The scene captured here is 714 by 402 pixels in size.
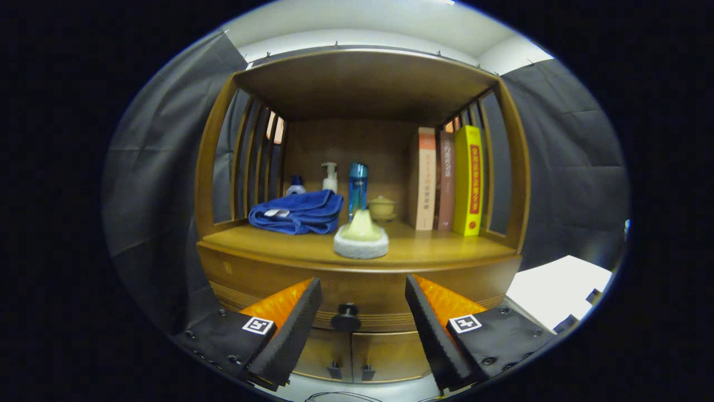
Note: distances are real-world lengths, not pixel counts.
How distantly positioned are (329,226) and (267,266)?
160 millimetres

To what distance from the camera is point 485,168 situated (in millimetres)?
331

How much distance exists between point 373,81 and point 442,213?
399 millimetres

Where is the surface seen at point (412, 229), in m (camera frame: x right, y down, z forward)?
(0.122, 0.058, 0.426)

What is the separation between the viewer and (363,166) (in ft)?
1.671

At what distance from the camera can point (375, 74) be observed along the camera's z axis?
0.964ft

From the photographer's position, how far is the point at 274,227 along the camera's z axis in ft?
1.130

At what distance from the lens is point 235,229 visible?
1.049ft

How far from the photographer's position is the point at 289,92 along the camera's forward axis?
0.355 meters

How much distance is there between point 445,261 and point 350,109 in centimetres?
52.3

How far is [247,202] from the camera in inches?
15.43

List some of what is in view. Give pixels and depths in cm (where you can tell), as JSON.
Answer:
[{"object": "round dark drawer knob", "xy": [346, 317]}, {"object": "wooden desk", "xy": [446, 251], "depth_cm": 25.8}, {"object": "wooden drawer", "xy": [368, 285], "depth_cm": 21.9}]

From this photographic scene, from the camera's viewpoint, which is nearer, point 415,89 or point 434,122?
point 415,89

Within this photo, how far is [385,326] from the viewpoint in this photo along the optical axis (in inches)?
8.74

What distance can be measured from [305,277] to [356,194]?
347 mm

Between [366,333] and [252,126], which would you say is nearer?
[366,333]

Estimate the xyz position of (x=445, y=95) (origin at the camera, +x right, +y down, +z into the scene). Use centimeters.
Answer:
(21.4, -33.1, 34.2)
